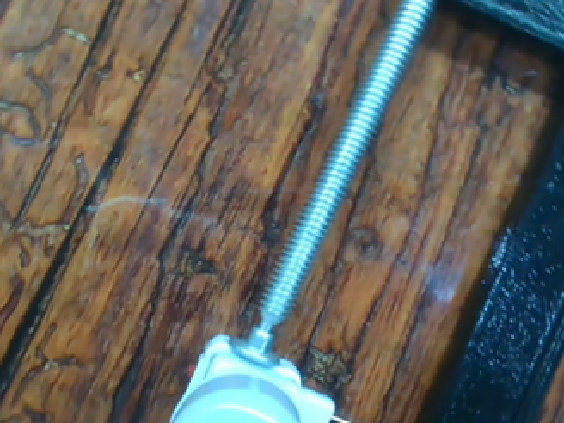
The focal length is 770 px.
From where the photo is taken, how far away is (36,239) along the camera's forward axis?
34.6cm

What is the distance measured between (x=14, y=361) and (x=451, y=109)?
0.229 m

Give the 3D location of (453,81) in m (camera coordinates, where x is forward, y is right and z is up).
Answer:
(0.359, 0.078, 0.059)

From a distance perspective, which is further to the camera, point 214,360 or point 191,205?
point 191,205

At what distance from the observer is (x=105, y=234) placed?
349 millimetres

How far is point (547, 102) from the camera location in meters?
0.362

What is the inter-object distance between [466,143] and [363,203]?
5.4 cm

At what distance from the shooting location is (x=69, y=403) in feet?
1.141

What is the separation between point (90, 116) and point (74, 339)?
101 mm

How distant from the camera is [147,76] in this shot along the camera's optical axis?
0.348 metres

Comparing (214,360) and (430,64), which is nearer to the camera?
(214,360)

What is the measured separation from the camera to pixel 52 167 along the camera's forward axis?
1.134ft

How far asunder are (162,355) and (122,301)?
30mm

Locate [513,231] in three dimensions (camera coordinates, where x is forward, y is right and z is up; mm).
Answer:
(352, 103, -9)

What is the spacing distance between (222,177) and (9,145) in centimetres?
9.6

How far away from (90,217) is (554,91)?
219 millimetres

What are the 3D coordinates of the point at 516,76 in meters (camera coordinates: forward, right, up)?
(0.361, 0.107, 0.061)

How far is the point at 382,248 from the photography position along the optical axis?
35.8cm

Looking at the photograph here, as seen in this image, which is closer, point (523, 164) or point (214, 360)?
point (214, 360)

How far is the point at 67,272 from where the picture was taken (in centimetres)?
34.7

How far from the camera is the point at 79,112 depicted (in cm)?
34.6
